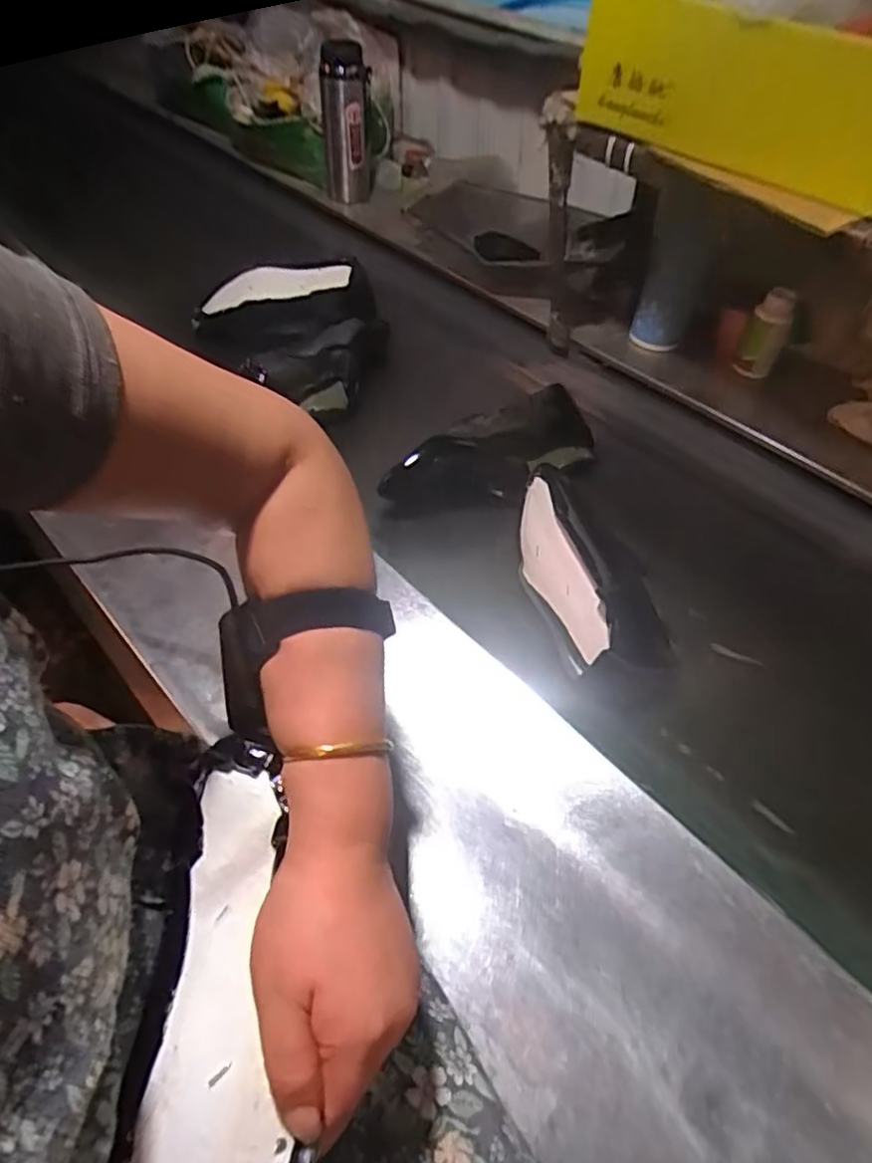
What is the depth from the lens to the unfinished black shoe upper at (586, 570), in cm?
64.7
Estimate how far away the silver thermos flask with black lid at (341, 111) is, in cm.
108.4
